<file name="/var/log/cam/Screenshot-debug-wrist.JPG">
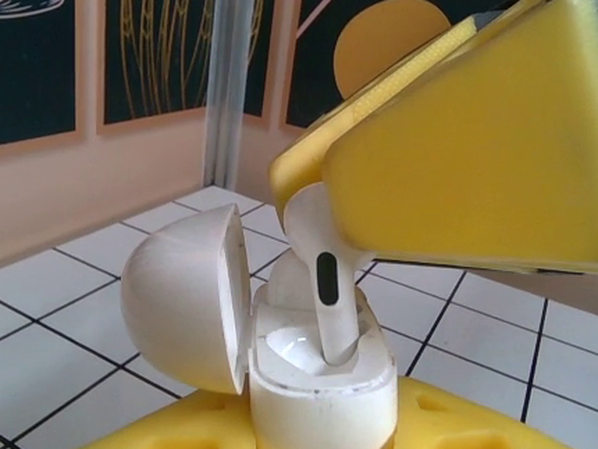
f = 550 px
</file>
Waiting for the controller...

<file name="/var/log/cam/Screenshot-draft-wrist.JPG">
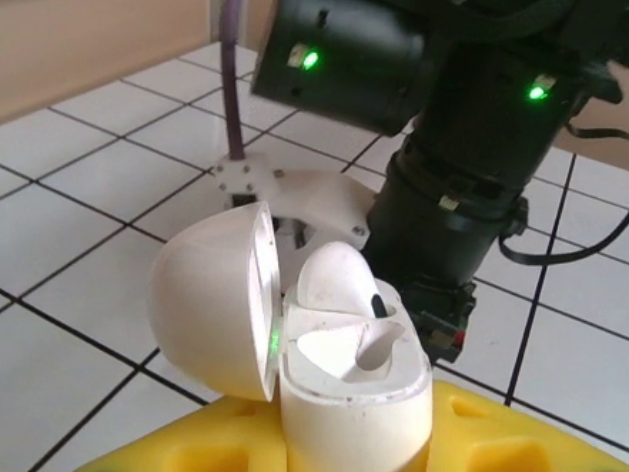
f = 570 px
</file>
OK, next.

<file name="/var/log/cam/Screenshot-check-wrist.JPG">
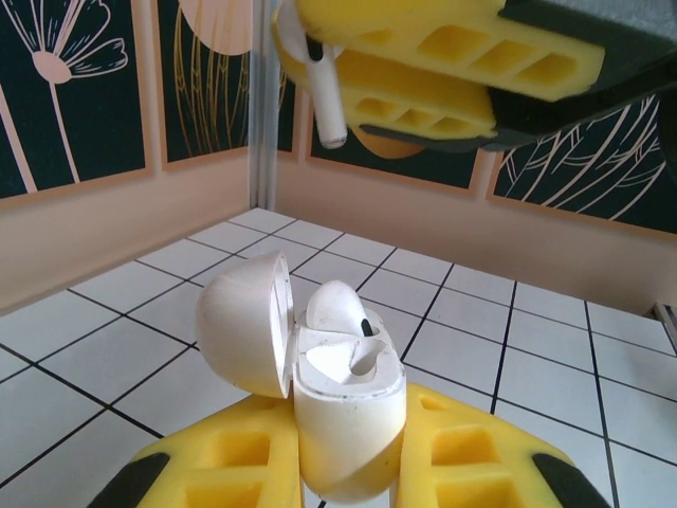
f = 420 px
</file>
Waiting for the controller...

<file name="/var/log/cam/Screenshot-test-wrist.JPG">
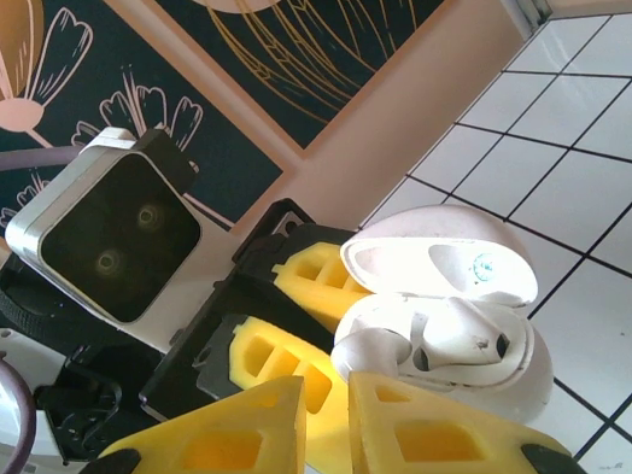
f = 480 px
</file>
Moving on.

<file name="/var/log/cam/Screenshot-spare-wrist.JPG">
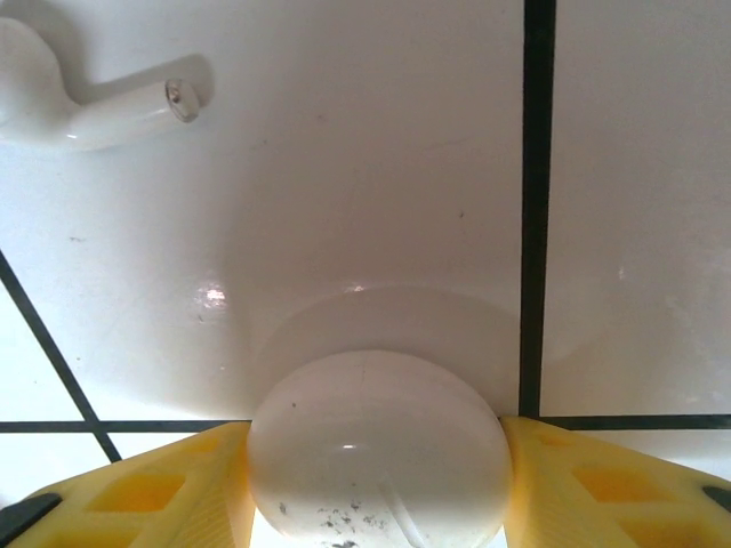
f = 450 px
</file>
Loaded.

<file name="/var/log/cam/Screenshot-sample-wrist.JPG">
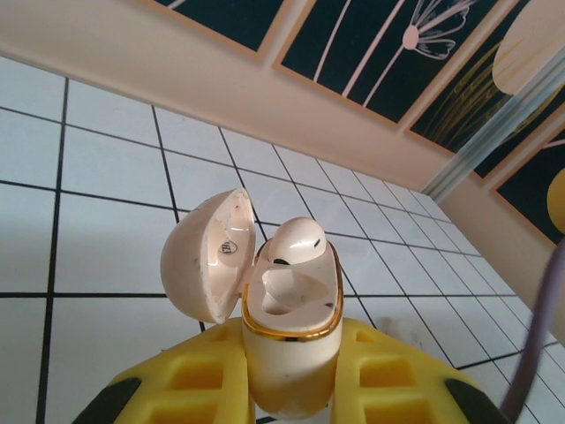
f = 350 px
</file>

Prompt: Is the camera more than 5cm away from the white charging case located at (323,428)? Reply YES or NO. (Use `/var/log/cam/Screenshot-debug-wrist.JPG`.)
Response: YES.

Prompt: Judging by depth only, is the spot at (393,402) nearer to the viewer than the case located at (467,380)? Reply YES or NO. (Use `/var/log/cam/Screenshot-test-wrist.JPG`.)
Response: YES.

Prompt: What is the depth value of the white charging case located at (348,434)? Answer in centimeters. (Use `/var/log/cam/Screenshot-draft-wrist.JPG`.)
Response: 6.7cm.

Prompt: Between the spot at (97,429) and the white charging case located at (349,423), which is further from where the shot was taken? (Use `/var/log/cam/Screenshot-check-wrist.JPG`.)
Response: The spot at (97,429).

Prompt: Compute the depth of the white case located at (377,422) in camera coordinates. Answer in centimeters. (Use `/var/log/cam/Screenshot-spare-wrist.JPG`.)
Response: 7.5cm.

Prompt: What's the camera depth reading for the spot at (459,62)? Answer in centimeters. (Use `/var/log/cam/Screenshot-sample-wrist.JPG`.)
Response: 66.2cm.

